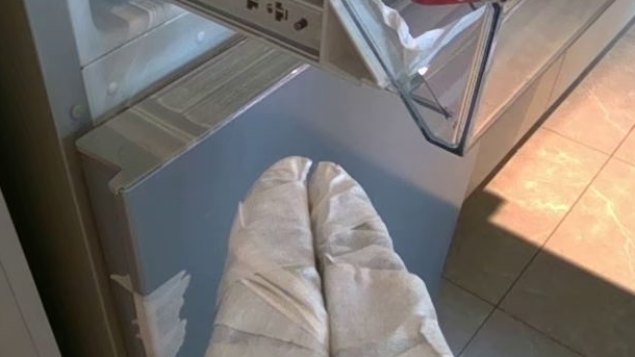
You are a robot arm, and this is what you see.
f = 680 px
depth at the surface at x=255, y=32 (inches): 15
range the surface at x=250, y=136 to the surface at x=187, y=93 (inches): 2
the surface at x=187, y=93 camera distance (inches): 18
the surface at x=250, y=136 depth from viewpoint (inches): 18
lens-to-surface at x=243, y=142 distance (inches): 18
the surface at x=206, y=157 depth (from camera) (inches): 17
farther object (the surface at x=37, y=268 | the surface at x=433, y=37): surface at x=37, y=268
